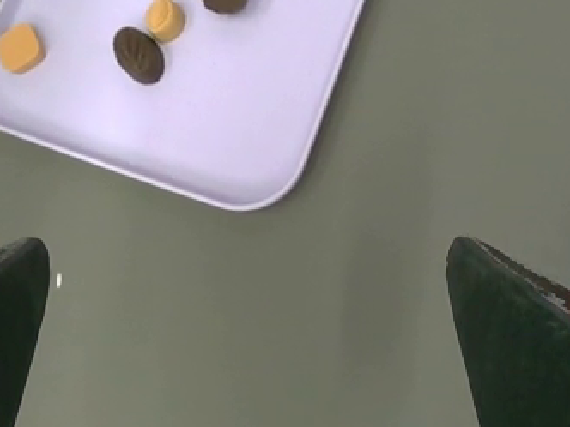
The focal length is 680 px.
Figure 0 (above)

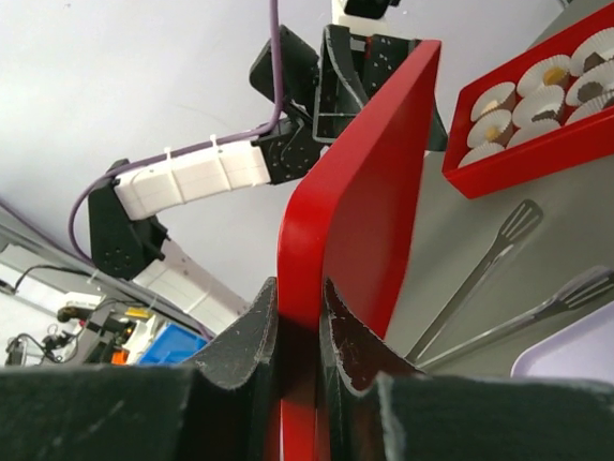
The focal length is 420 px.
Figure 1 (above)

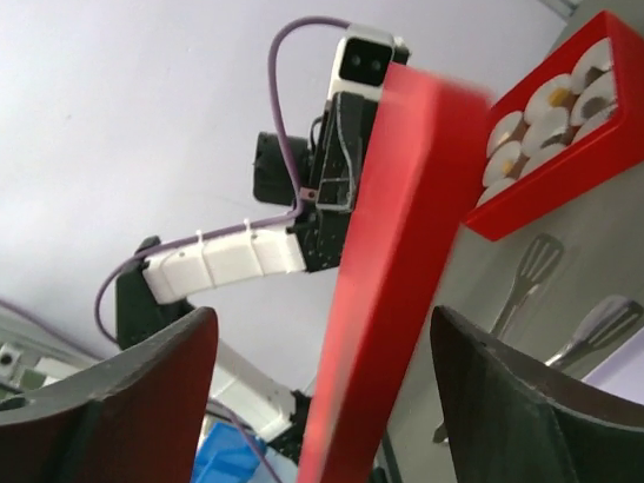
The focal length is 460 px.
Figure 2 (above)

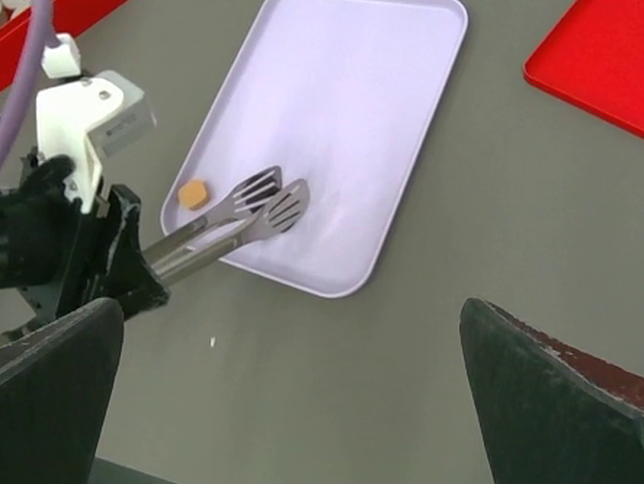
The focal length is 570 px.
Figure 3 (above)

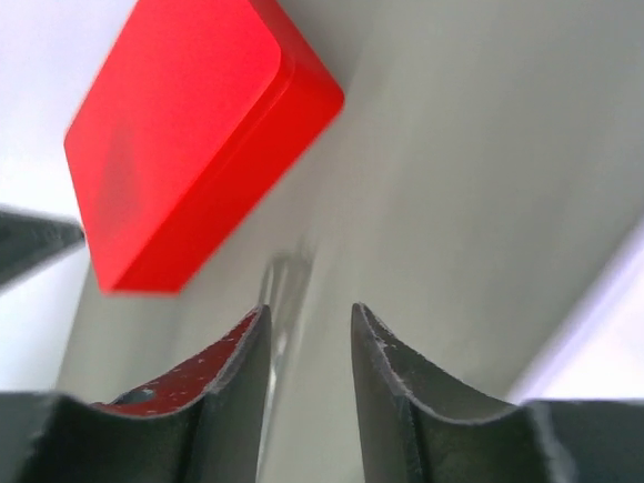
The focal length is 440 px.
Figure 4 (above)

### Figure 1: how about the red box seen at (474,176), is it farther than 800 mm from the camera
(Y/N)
N

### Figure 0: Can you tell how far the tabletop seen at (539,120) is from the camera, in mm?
335 mm

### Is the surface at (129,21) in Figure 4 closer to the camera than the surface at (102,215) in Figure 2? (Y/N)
Y

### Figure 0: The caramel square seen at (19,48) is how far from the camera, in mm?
399 mm

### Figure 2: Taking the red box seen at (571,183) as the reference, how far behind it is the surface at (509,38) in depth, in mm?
277 mm

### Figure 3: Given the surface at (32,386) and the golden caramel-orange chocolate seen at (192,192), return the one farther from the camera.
The golden caramel-orange chocolate seen at (192,192)

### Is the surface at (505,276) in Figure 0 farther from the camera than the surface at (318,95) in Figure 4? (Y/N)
N

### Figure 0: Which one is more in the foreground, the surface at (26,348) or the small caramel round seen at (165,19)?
The surface at (26,348)

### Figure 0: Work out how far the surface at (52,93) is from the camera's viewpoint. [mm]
399 mm

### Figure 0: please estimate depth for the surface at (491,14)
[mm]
348 mm

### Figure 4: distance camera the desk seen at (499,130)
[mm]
236 mm

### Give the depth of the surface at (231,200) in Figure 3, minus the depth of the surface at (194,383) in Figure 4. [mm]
405 mm

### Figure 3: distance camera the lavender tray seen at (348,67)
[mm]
552 mm

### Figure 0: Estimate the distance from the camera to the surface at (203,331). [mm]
357 mm

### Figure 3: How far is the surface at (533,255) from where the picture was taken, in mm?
442 mm

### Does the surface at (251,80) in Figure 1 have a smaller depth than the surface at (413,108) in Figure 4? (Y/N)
N

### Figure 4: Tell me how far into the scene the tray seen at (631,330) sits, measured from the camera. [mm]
187 mm

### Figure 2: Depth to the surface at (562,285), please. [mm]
486 mm

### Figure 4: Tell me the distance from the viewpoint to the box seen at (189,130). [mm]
300 mm

